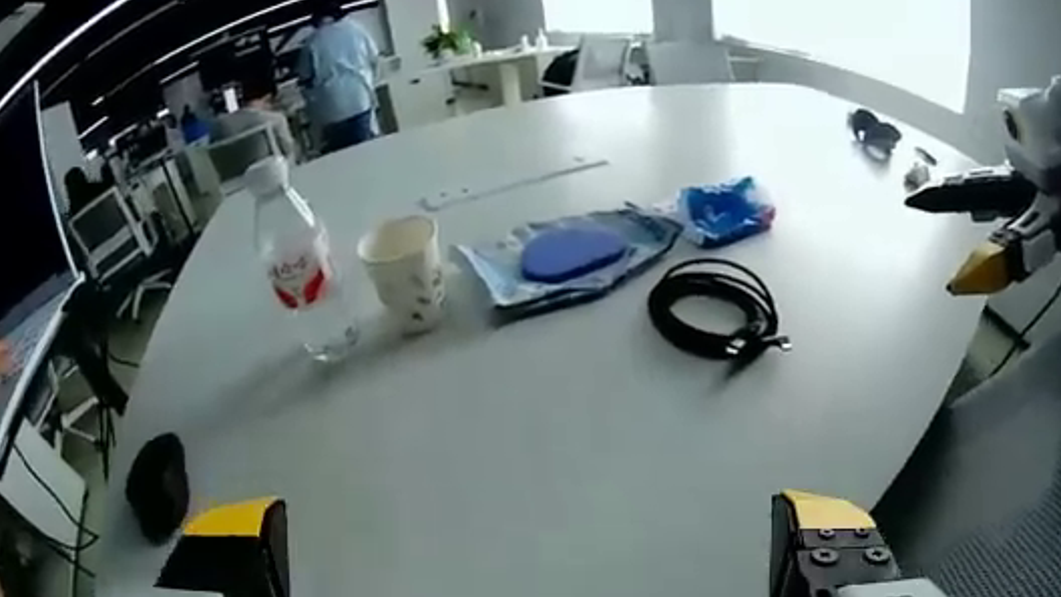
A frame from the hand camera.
Query: To get to the paper cup in this view, which way must the small blue packet slide, left or right? Return JSON.
Result: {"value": "left"}
Query: I'm curious, is the paper cup wider than 0.035 meters? Return JSON.
Result: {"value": true}
